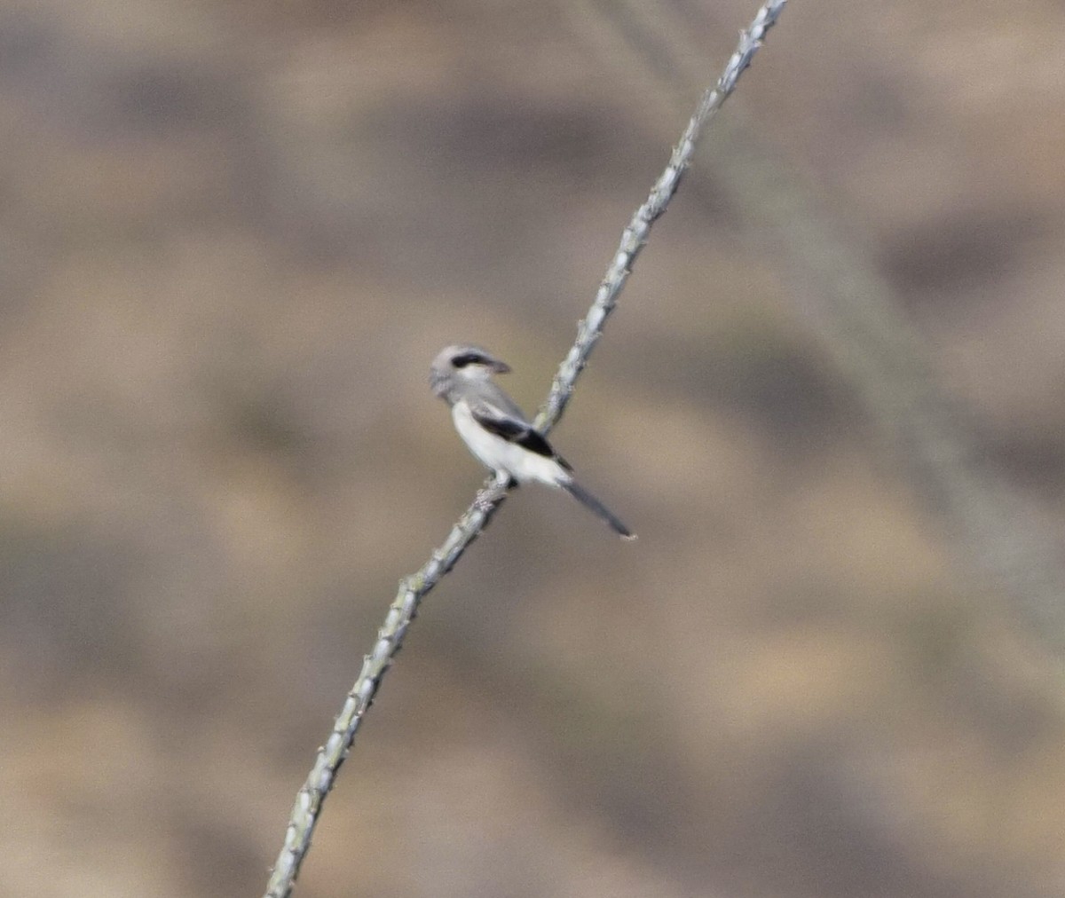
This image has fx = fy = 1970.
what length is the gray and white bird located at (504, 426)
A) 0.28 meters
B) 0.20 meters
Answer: B
